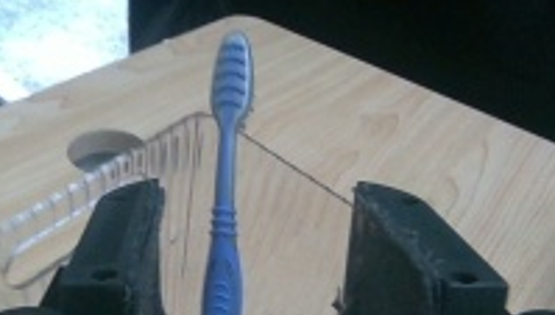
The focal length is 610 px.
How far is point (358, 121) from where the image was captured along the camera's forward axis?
1.490 feet

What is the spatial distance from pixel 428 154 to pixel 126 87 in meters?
0.217

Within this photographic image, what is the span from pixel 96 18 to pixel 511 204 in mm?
1785

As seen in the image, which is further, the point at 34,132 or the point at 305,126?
the point at 305,126

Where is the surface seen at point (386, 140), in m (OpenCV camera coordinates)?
(0.074, -0.011, 0.439)

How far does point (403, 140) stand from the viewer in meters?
0.443

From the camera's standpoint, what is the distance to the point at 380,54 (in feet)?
4.596

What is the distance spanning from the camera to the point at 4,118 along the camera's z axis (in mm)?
378

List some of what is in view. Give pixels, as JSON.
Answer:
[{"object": "blue toothbrush", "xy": [218, 285]}]

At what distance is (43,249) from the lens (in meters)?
0.150

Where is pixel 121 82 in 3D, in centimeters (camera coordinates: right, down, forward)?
(-11.5, -5.5, 44.0)

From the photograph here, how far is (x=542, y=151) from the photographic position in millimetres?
465

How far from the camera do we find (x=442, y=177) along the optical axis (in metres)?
0.414

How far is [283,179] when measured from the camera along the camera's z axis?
7.56 inches

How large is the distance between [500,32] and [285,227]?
1153 millimetres

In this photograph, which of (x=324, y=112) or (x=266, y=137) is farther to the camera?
(x=324, y=112)

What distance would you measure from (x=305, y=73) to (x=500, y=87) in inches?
34.78

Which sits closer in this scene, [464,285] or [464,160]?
[464,285]
